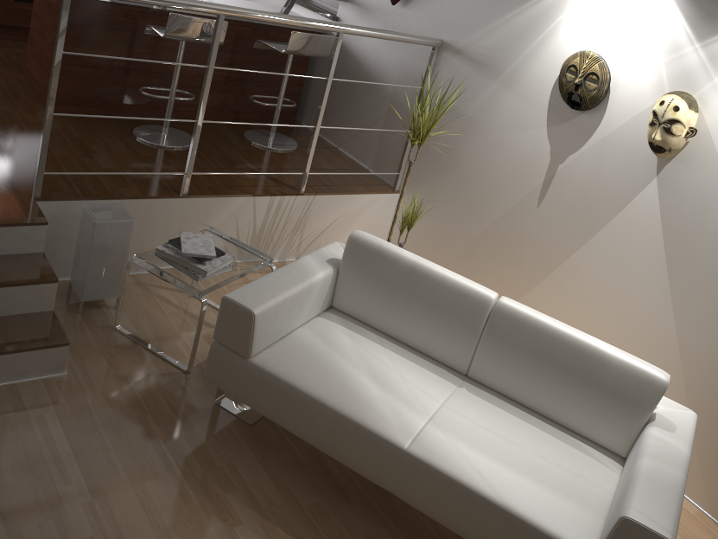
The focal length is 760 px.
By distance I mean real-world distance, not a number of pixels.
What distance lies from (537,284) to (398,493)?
1.71 meters

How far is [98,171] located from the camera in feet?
13.5

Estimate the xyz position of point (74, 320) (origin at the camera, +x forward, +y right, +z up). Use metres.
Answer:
(3.67, -1.32, -0.23)

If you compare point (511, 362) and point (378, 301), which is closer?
point (511, 362)

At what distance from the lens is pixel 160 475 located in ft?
9.77

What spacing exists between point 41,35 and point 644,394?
4.13 meters

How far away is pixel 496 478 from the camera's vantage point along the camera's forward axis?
2794 millimetres

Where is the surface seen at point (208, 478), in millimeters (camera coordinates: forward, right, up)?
(3023, -555, -758)

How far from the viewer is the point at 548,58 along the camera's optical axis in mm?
3979

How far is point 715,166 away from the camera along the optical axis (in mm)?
3329

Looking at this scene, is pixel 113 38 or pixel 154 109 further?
pixel 154 109

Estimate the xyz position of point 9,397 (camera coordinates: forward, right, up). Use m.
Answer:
(3.13, -1.35, -0.48)

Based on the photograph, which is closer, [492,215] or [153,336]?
[153,336]

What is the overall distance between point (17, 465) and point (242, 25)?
3.32m

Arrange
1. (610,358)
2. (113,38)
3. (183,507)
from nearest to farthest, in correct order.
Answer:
(183,507)
(610,358)
(113,38)

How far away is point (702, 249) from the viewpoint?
3433mm

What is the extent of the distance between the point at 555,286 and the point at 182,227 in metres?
2.04

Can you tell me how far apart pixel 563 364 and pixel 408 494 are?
2.65 ft

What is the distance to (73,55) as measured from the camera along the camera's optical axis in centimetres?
463

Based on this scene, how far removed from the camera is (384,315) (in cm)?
343

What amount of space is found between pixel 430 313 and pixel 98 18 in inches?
114

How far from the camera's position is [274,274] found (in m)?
3.29

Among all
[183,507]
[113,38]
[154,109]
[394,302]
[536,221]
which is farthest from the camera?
[154,109]
